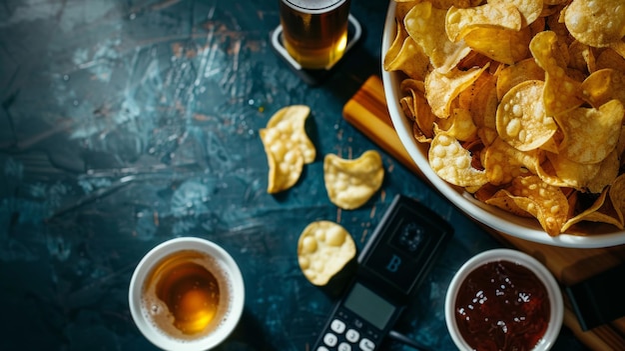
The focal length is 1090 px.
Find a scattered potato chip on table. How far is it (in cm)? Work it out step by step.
Position in the image: (287, 146)
Edges: (280, 191), (293, 105)
Size in the image = √((293 − 280)² + (191 − 105)²) = 87 px
Physical size ≈ 6.4 cm
Depth = focal length × physical size ÷ size in the image = 1090 × 6.4 ÷ 87 = 80.2 cm
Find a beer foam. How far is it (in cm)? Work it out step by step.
Position in the image: (168, 318)
Edges: (145, 318), (232, 286)
Size in the image = √((232 − 145)² + (318 − 286)²) = 93 px
Physical size ≈ 6.6 cm
Depth = focal length × physical size ÷ size in the image = 1090 × 6.6 ÷ 93 = 77.4 cm
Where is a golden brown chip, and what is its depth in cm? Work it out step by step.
Position in the image: (540, 202)
Edges: (512, 182), (565, 221)
Size in the image = √((565 − 512)² + (221 − 182)²) = 66 px
Physical size ≈ 3.9 cm
Depth = focal length × physical size ÷ size in the image = 1090 × 3.9 ÷ 66 = 64.4 cm
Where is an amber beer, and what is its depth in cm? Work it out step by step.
Position in the image: (187, 294)
Edges: (176, 337), (197, 251)
Size in the image = √((197 − 176)² + (337 − 251)²) = 89 px
Physical size ≈ 6.4 cm
Depth = focal length × physical size ÷ size in the image = 1090 × 6.4 ÷ 89 = 78.4 cm
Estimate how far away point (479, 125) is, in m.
0.667
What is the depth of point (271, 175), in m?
0.789
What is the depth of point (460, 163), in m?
0.653
